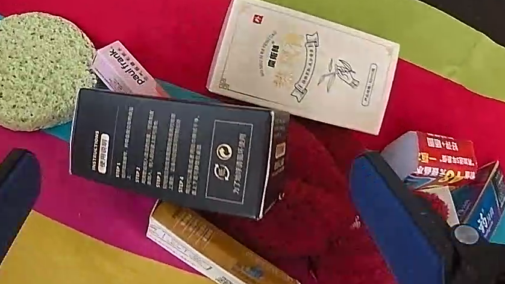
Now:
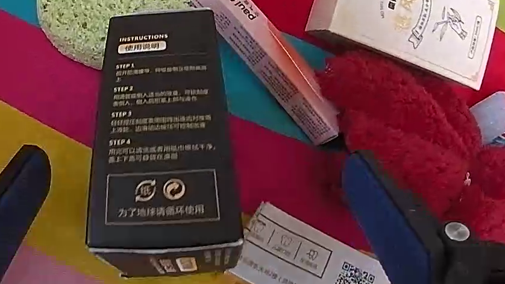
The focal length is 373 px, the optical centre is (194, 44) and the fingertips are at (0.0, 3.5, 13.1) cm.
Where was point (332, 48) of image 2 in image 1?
[228, 103]
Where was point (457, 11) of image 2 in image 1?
[346, 62]
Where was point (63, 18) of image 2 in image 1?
out of view
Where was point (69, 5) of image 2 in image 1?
out of view
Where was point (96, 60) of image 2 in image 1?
[10, 124]
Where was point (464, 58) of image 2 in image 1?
[357, 107]
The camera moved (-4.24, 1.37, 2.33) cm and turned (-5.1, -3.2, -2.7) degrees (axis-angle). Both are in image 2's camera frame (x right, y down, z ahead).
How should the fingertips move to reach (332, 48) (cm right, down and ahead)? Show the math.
In image 1: (228, 103)
Lens distortion: too large to triangulate
Depth by eye ≈ 18.7 cm
Right of the camera ≈ 7.3 cm
Down from the camera ≈ 0.2 cm
From the fingertips = (right, down, depth) - fingertips = (7.3, 0.2, 18.7) - (0.0, 3.5, 13.1) = (7.3, -3.3, 5.6) cm
Is that point where the fingertips would close? no
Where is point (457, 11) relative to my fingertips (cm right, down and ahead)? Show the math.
In image 1: (346, 62)
Lens distortion: too large to triangulate
Depth by eye ≈ 15.2 cm
Right of the camera ≈ 13.1 cm
Down from the camera ≈ -1.6 cm
From the fingertips = (right, down, depth) - fingertips = (13.1, -1.6, 15.2) - (0.0, 3.5, 13.1) = (13.1, -5.1, 2.1) cm
Is that point where the fingertips would close? no
